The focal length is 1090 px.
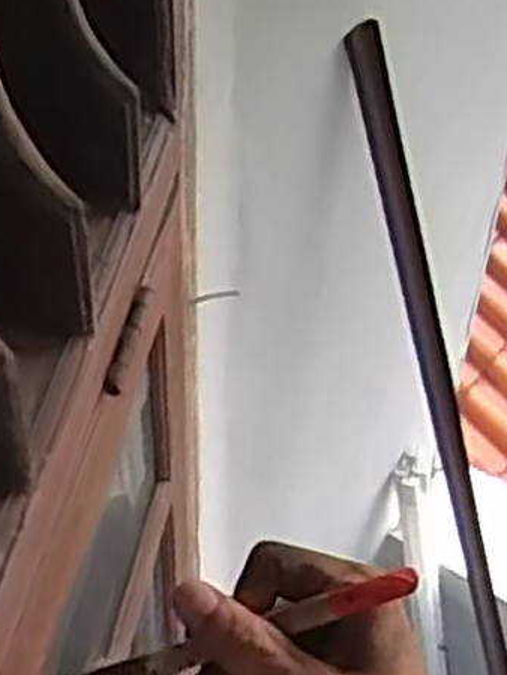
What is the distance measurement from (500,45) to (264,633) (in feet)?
3.976

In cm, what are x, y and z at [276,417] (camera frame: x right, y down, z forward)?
(3.8, 13.1, 178.3)

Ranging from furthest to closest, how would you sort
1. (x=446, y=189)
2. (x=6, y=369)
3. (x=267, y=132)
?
(x=446, y=189), (x=267, y=132), (x=6, y=369)

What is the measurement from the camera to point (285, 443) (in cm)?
179.3

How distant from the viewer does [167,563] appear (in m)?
0.871

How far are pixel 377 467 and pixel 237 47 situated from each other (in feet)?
2.626

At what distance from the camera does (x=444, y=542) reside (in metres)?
1.830

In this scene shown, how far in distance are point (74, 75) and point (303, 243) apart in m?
1.038

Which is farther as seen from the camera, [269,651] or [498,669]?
[498,669]

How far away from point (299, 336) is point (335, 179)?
0.297 metres

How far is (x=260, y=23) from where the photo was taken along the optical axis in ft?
4.045

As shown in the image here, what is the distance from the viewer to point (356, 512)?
1.834m

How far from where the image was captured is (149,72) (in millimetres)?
713

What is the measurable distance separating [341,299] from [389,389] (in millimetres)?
183

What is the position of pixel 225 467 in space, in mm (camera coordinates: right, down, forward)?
(-45, 213, 1786)

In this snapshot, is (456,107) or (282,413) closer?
(456,107)

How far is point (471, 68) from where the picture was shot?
1.454 meters

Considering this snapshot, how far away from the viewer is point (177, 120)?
714 millimetres

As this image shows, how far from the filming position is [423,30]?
53.24 inches

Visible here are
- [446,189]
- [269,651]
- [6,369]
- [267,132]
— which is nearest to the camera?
[269,651]

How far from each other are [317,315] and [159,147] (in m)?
1.029

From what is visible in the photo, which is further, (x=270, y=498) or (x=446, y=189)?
(x=270, y=498)

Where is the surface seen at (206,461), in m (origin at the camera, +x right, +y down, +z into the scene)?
(-0.077, 0.202, 1.773)
